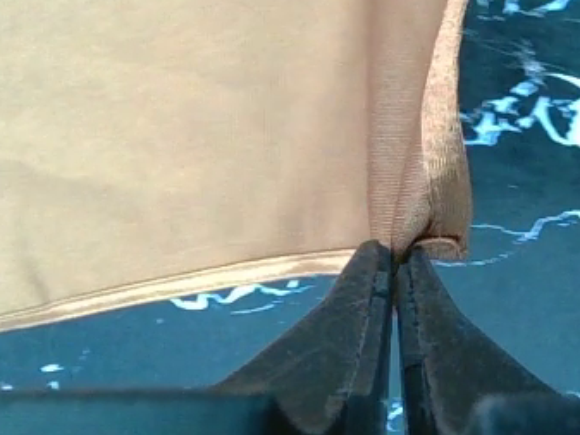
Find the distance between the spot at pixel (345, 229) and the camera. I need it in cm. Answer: 24.8
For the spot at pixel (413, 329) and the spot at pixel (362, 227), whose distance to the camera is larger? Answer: spot at pixel (362, 227)
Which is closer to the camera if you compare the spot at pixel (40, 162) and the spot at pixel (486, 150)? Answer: spot at pixel (486, 150)
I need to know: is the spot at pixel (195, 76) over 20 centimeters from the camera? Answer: yes
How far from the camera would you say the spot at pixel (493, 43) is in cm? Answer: 21.2
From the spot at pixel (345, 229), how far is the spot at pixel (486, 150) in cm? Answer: 5.4
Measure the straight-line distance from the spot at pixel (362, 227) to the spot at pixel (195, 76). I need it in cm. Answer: 7.2
